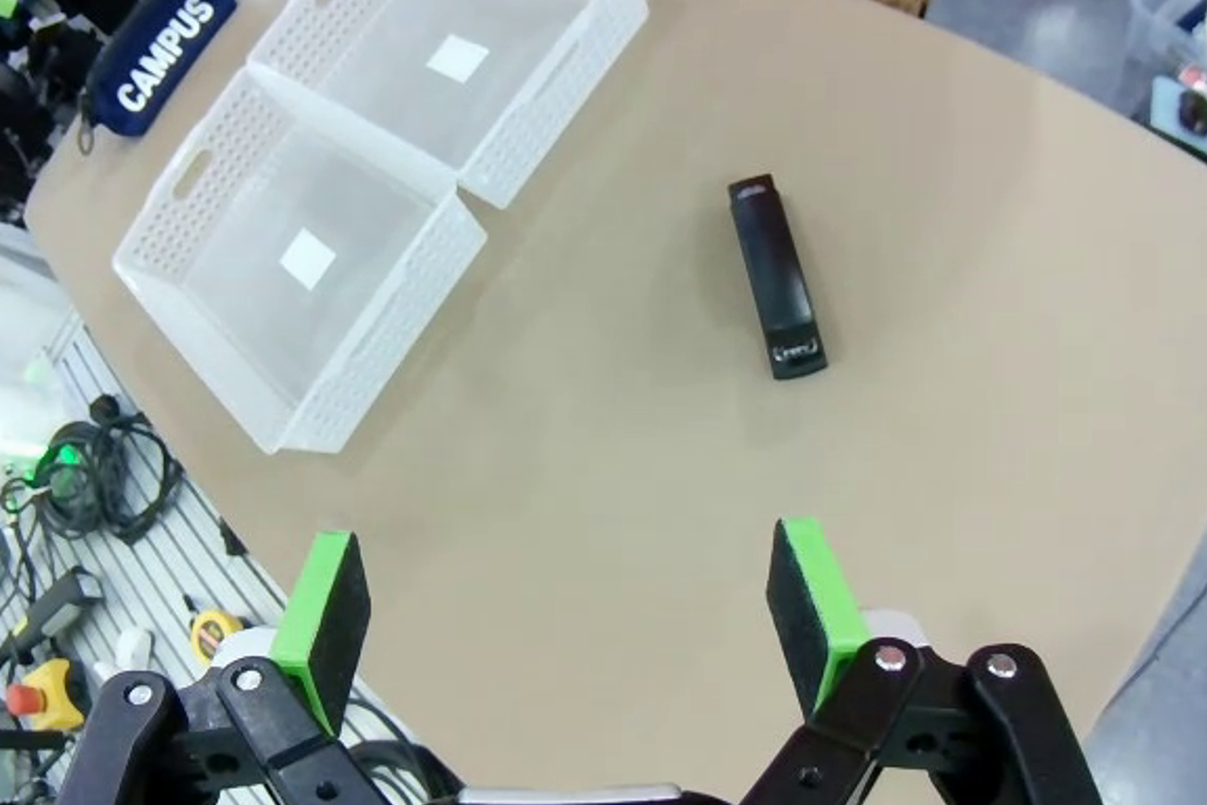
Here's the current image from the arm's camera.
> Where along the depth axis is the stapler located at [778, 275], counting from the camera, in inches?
Roughly 16.2 inches from the viewpoint.
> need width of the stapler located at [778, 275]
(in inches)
My estimate is 1.2 inches.
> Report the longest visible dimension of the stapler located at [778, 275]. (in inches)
I'd put the stapler located at [778, 275] at 4.7 inches.
